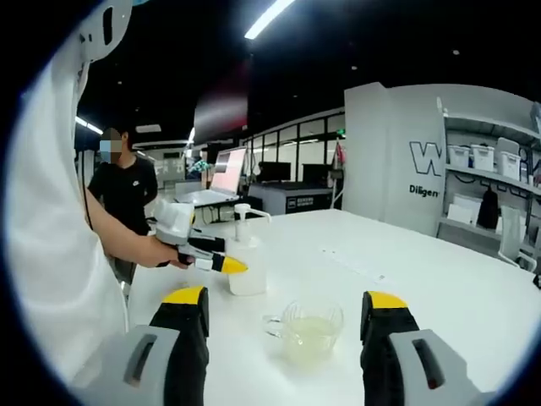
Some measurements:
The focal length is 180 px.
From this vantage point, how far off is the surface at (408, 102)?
About 5.9 ft.
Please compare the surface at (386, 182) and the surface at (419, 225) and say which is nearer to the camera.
The surface at (419, 225).
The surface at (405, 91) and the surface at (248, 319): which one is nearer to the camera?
The surface at (248, 319).
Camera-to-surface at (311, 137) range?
About 13.8 ft.
